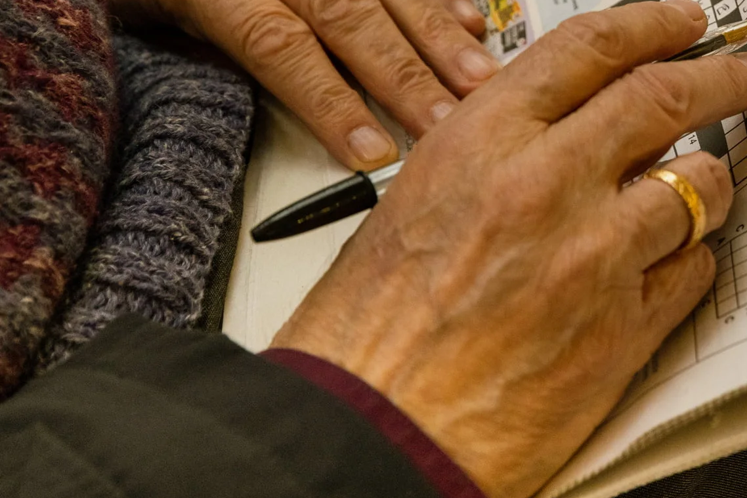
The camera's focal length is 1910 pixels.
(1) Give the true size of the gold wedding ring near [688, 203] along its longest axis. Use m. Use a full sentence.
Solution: The estimated length of the gold wedding ring near [688, 203] is 0.019 m.
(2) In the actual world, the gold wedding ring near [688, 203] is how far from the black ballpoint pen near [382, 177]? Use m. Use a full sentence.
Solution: Taking depth into account, the gold wedding ring near [688, 203] and the black ballpoint pen near [382, 177] are 0.089 m apart.
